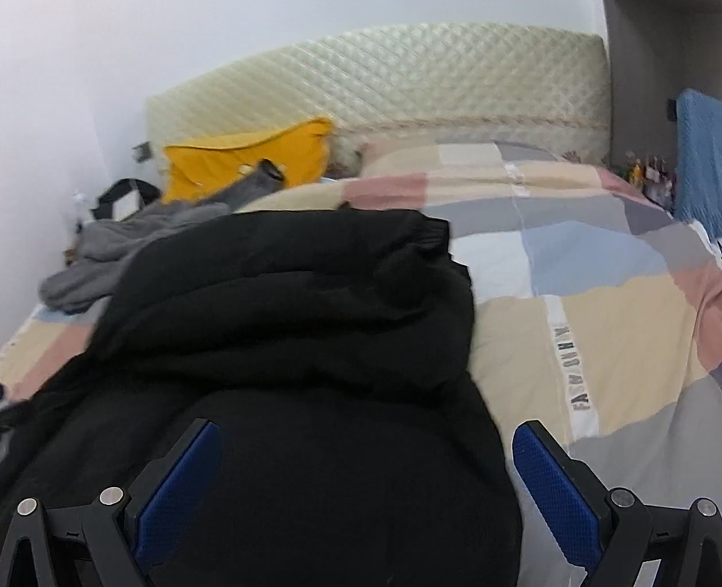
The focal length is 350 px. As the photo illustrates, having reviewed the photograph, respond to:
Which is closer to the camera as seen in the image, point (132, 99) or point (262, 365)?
point (262, 365)

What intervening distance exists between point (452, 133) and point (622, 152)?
0.656 m

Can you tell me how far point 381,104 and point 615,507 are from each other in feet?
3.866

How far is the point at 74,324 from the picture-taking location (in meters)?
0.588

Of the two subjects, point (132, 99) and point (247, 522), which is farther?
point (132, 99)

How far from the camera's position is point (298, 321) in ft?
0.941

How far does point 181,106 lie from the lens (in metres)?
1.094

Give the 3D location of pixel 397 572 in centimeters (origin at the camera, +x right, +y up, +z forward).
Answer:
(2.3, -17.2, 16.6)

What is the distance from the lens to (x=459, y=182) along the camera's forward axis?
739mm

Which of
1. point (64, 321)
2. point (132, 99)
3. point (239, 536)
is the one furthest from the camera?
point (132, 99)

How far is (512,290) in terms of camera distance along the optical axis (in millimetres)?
443

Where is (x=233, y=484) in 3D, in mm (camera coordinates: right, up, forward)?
(-87, -128, 201)

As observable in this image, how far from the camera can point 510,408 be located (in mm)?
291

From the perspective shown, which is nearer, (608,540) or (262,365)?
(608,540)

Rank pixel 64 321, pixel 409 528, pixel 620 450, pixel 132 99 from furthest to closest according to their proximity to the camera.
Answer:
1. pixel 132 99
2. pixel 64 321
3. pixel 620 450
4. pixel 409 528

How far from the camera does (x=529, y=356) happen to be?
1.133ft

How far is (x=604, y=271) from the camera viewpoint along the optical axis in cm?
43.9

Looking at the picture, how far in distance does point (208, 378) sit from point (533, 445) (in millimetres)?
285

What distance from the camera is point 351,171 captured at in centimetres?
115.0

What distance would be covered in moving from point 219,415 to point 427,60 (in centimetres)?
112.3

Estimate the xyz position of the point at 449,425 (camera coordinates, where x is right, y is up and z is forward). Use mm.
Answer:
(71, -104, 258)

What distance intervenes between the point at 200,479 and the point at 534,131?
1.231 m

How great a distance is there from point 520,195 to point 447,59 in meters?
0.599
